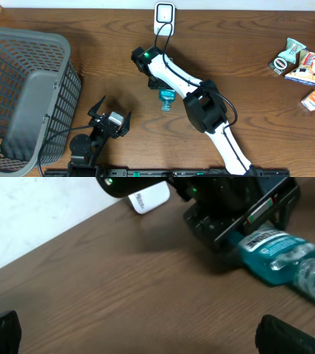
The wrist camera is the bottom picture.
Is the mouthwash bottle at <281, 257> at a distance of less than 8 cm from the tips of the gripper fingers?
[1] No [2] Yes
1

